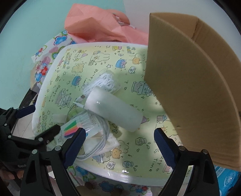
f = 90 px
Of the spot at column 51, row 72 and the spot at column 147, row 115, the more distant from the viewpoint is the spot at column 51, row 72.
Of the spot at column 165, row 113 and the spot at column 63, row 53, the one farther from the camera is the spot at column 63, row 53.
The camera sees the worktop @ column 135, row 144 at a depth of 187 mm.
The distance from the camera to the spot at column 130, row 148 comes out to 187 mm.
